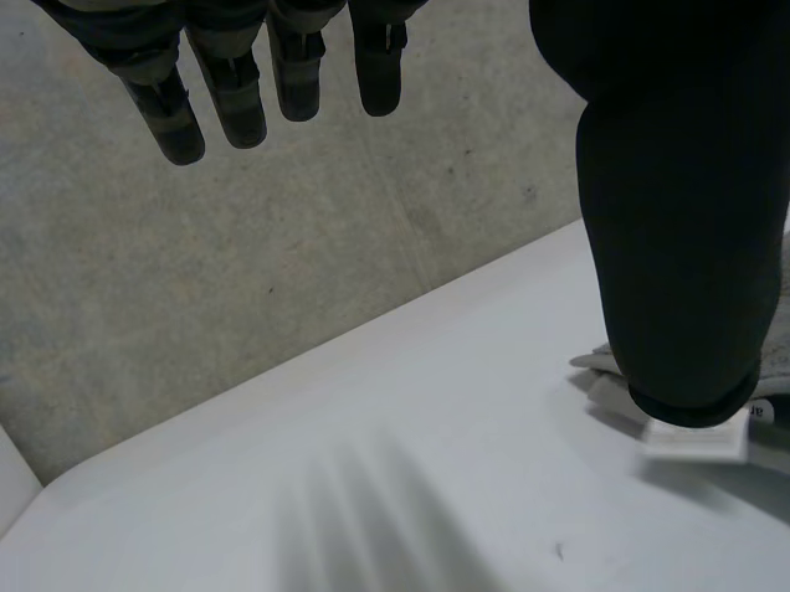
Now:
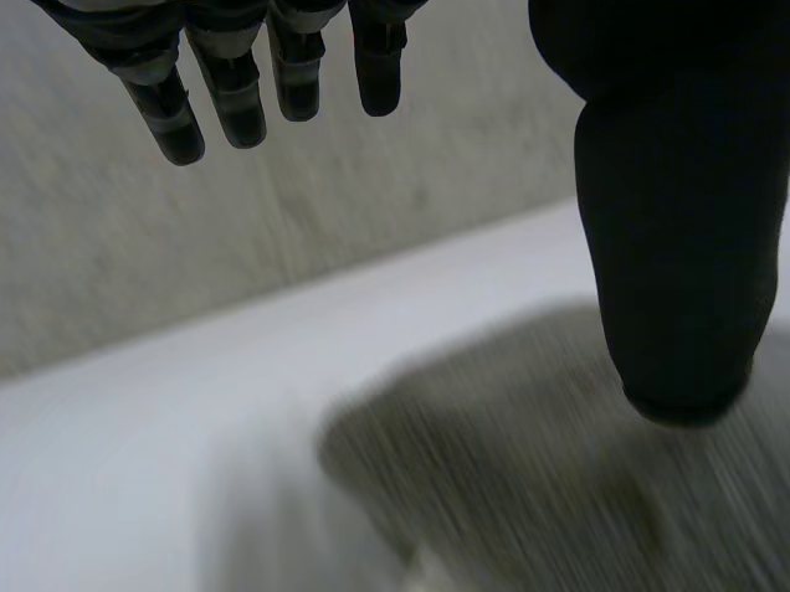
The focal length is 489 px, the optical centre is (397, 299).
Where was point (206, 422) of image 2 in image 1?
[403, 397]
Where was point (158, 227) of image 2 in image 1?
[312, 252]
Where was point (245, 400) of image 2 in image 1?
[429, 377]
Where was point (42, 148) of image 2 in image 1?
[221, 200]
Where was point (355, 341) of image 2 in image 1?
[510, 319]
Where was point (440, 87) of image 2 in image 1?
[532, 90]
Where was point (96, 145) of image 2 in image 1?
[259, 191]
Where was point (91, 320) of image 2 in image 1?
[268, 338]
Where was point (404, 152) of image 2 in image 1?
[508, 154]
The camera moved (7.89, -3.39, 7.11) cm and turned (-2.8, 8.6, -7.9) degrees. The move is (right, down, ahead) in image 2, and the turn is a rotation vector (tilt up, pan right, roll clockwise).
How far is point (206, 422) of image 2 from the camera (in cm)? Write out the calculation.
Same point in image 1: (403, 397)
Lens distortion: small
Corrected for the turn = (403, 397) rotated by (2.8, -8.6, 7.9) degrees = (318, 368)
Disparity in x = 318 - 206 = 112 px
Pixels from centre = 318 - 397 = -79 px
Depth = (focal length * move right - pixels from centre * move ahead) / disparity = (489 * 7.89 - (-79) * 7.11) / 112 = (3858.21 - (-561.69)) / 112 = 4419.9 / 112 = 39.5 cm
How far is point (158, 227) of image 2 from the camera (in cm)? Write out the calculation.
Same point in image 1: (312, 252)
Lens distortion: small
Corrected for the turn = (312, 252) rotated by (2.8, -8.6, 7.9) degrees = (243, 209)
Disparity in x = 243 - 158 = 85 px
Pixels from centre = 243 - 397 = -154 px
Depth = (focal length * move right - pixels from centre * move ahead) / disparity = (489 * 7.89 - (-154) * 7.11) / 85 = (3858.21 - (-1094.94)) / 85 = 4953.15 / 85 = 58.3 cm
